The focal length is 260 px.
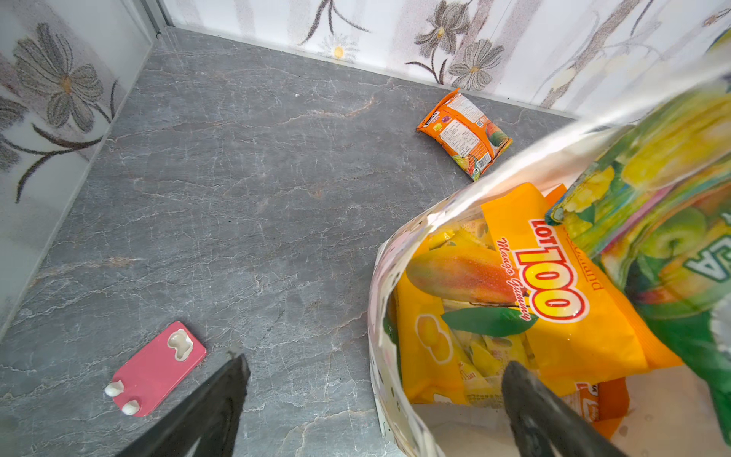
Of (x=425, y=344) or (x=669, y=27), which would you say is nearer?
(x=425, y=344)

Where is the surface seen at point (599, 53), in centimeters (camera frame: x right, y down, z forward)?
(45.7, -32.8, 51.7)

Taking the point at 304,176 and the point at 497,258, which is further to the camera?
the point at 304,176

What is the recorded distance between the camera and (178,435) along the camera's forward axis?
6.4 centimetres

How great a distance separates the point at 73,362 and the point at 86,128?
29.1cm

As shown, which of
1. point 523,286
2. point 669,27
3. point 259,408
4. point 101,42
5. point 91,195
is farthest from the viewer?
point 669,27

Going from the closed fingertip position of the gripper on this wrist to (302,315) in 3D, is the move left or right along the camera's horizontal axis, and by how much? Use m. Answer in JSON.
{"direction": "left", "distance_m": 0.087}

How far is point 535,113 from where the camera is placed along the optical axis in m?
0.571

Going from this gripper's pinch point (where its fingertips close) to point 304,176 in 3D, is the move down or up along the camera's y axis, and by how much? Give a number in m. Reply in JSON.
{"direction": "up", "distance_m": 0.120}

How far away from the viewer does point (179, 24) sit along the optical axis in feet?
1.515

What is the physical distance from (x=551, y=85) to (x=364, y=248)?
56.8 cm

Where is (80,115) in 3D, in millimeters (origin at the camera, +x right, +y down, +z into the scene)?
(-399, -139, 346)

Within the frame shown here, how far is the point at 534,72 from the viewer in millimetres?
549

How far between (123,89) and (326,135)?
12.95 inches

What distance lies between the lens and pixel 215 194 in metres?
0.344

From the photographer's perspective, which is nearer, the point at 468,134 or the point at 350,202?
the point at 350,202

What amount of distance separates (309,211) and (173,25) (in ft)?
1.417

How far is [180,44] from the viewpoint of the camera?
1.391 feet

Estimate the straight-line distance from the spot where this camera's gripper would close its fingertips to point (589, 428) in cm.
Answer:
6.3

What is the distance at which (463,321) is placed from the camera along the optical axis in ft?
0.615

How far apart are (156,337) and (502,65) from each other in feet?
2.323

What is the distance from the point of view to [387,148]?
44.0cm

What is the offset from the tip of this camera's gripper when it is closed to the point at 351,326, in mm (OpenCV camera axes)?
(-27, 68, 227)

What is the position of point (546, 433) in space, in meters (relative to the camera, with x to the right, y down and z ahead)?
(0.047, 0.053, 0.069)

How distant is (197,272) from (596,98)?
86.4 centimetres

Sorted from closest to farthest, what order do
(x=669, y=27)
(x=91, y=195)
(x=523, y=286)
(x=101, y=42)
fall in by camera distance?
(x=523, y=286) → (x=91, y=195) → (x=101, y=42) → (x=669, y=27)

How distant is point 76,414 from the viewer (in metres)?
0.239
